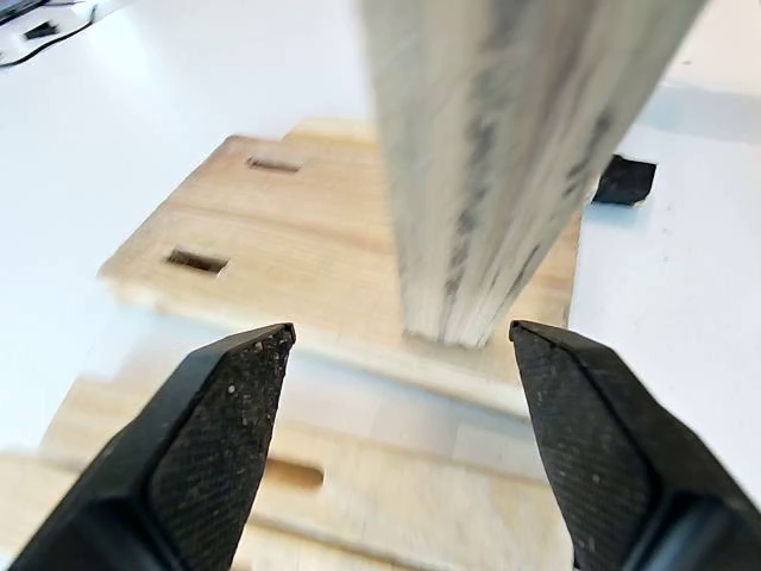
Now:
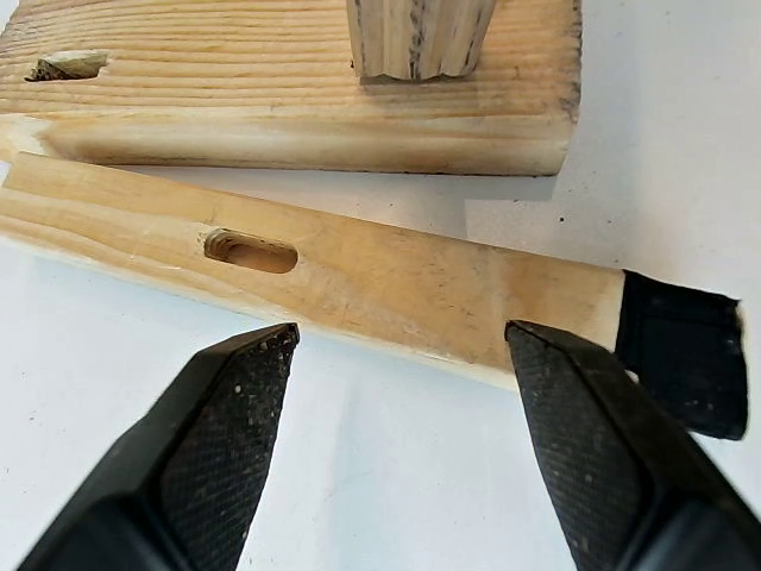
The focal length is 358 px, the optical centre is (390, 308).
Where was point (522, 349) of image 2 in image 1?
on the gripper
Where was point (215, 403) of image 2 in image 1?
on the gripper
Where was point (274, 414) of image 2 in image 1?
on the gripper
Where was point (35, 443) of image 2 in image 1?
out of view
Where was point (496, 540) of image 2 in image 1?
out of view
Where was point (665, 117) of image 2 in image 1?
hidden
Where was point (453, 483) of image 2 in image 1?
out of view
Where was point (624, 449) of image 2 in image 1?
on the gripper
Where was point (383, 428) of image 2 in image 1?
out of view
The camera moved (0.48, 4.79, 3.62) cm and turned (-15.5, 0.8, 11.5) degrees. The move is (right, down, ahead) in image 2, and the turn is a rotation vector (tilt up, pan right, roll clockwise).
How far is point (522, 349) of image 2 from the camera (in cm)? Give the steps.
Same point in image 1: it moves with the camera, so can't triangulate
Depth ≈ 8.9 cm
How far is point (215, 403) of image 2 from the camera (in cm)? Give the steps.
Same point in image 1: it moves with the camera, so can't triangulate
Depth ≈ 6.2 cm
